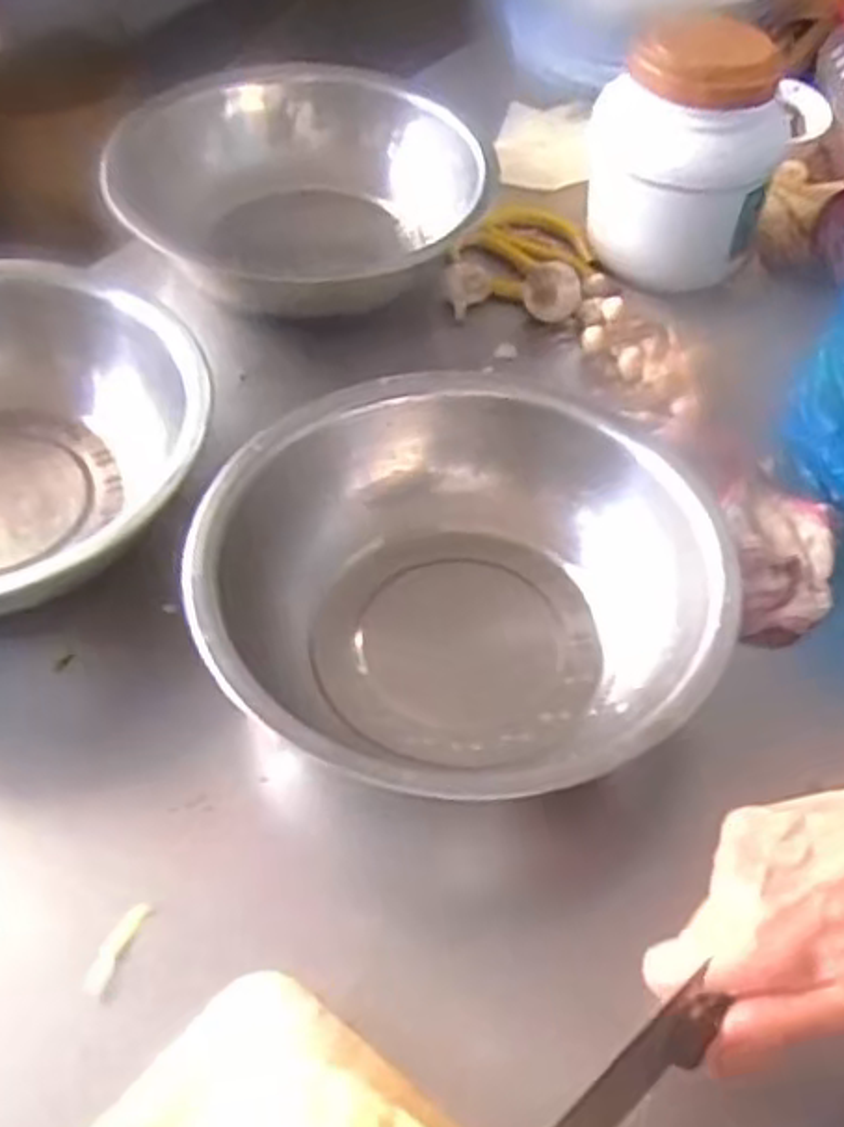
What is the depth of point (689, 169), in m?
0.74
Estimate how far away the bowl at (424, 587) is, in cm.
60.4
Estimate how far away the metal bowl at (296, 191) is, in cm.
83.2
